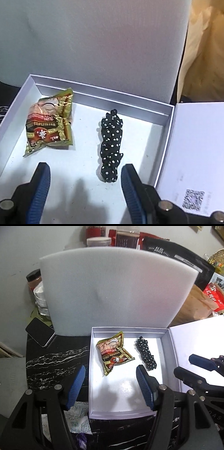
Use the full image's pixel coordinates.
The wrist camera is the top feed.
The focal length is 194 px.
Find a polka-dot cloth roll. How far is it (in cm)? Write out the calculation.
Location: (111, 147)
Endpoints: (100, 145), (120, 145)
Size in the image = 120 − 100 = 20 px
Real size ≈ 2.7 cm
Distance = focal length × real size / size in the image = 194 × 2.7 / 20 = 26.2 cm
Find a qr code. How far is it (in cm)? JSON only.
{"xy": [193, 199], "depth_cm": 15.2}
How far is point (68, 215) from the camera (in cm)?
24.4
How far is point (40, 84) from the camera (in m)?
0.317
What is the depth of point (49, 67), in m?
0.289
